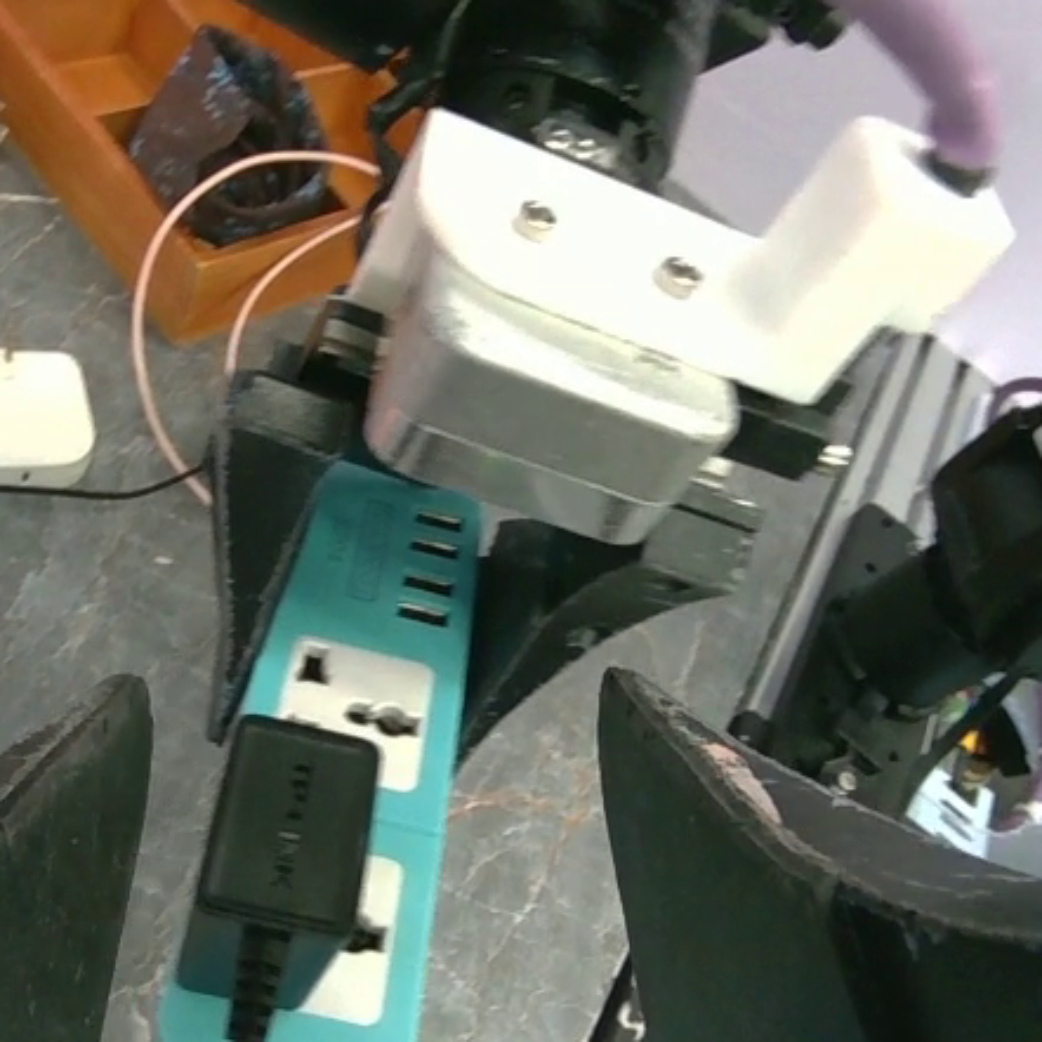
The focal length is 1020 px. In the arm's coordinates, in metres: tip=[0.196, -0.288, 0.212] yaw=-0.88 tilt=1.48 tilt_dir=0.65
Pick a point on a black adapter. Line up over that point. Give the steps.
Black adapter: at (295, 802)
Spot straight below the gripper: (318, 762)
Error right in the picture ≈ -0.003 m
Error up in the picture ≈ -0.007 m
Picture right, in the arm's axes = (cos(yaw), sin(yaw)) = (cos(-0.88), sin(-0.88)) = (0.637, -0.771)
Picture up, in the arm's axes = (-sin(yaw), cos(yaw)) = (0.771, 0.637)
Move = error right · picture right + error up · picture up = -0.003 · (0.637, -0.771) + (-0.007) · (0.771, 0.637) = (-0.007, -0.002) m
Goal = tip + move = (0.196, -0.288) + (-0.007, -0.002) = (0.189, -0.290) m
Distance to move = √((-0.007)² + (-0.002)²) = 0.007 m
Lined up already (within 0.02 m)? 0.007 < 0.02, so yes
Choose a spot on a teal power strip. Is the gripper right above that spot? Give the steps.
Teal power strip: at (364, 654)
Spot straight below the gripper: (318, 762)
Error right in the picture ≈ 0.024 m
Error up in the picture ≈ 0.050 m
Picture right, in the arm's axes = (cos(yaw), sin(yaw)) = (cos(-0.88), sin(-0.88)) = (0.637, -0.771)
Picture up, in the arm's axes = (-sin(yaw), cos(yaw)) = (0.771, 0.637)
Move = error right · picture right + error up · picture up = 0.024 · (0.637, -0.771) + 0.050 · (0.771, 0.637) = (0.054, 0.013) m
Goal = tip + move = (0.196, -0.288) + (0.054, 0.013) = (0.250, -0.275) m
Distance to move = √(0.054² + 0.013²) = 0.056 m
Lined up (within 0.02 m)? 0.056 ≥ 0.02, so no
